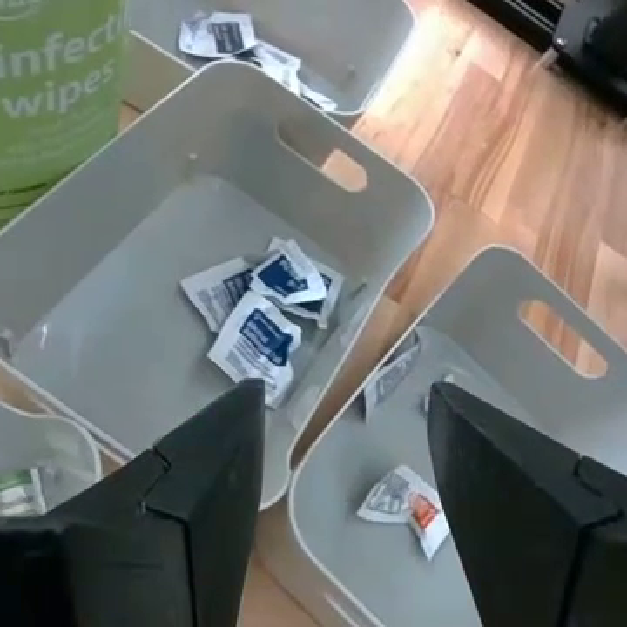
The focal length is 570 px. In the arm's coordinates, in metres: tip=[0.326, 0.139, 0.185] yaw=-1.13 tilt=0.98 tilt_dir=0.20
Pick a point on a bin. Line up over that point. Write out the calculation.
Bin: pixel (352, 566)
Where the gripper would land: (196, 568)
Error right in the picture ≈ 0.076 m
Error up in the picture ≈ 0.005 m
Picture right, in the arm's axes = (cos(yaw), sin(yaw)) = (cos(-1.13), sin(-1.13)) = (0.427, -0.904)
Picture up, in the arm's axes = (-sin(yaw), cos(yaw)) = (0.904, 0.427)
Move = error right · picture right + error up · picture up = 0.076 · (0.427, -0.904) + 0.005 · (0.904, 0.427) = (0.037, -0.067) m
New position = tip + move = (0.326, 0.139) + (0.037, -0.067) = (0.363, 0.072) m
Distance to move = √(0.037² + (-0.067)²) = 0.077 m
Lined up to begin with (within 0.02 m)? 0.077 ≥ 0.02, so no
